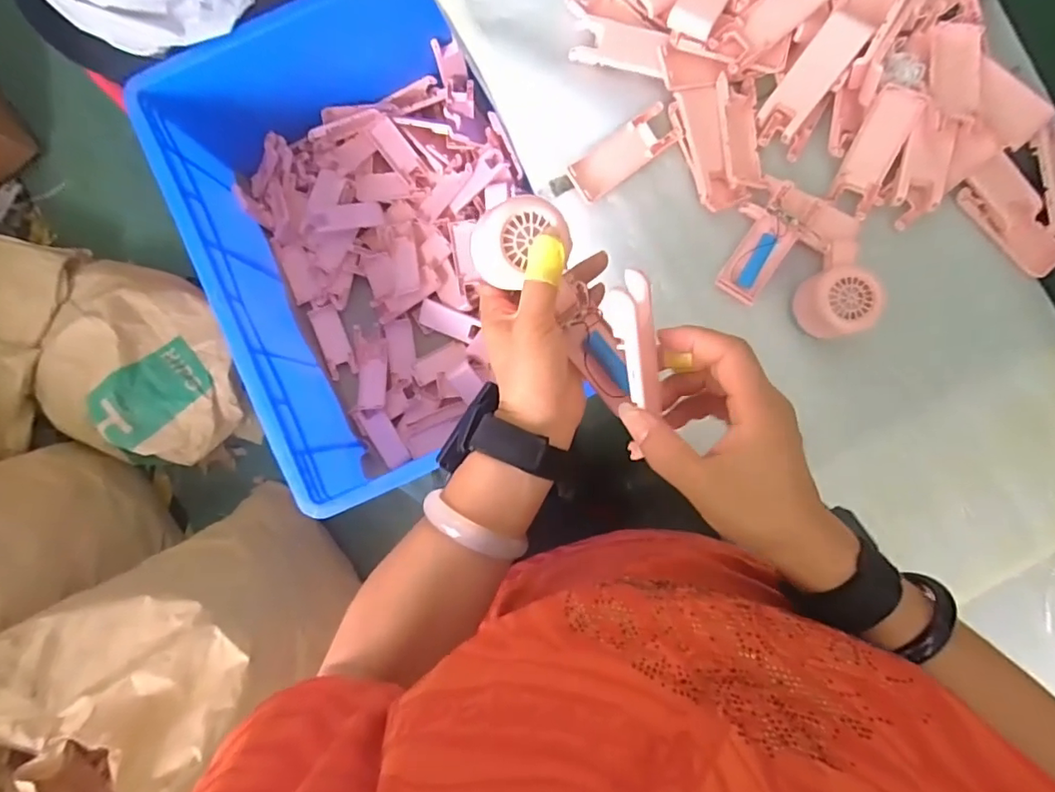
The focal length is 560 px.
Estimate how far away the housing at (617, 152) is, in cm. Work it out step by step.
Endpoints: (569, 178), (665, 107)
True size ≈ 11.0 cm
Apparent size = √((665 - 569)² + (178 - 107)²) = 119 px
Distance from the camera = focal length × true size / apparent size = 560 × 11.0 / 119 = 51.8 cm
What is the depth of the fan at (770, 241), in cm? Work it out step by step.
Endpoints: (743, 235), (884, 305)
True size ≈ 13.7 cm
Apparent size = √((884 - 743)² + (305 - 235)²) = 157 px
Distance from the camera = focal length × true size / apparent size = 560 × 13.7 / 157 = 48.9 cm
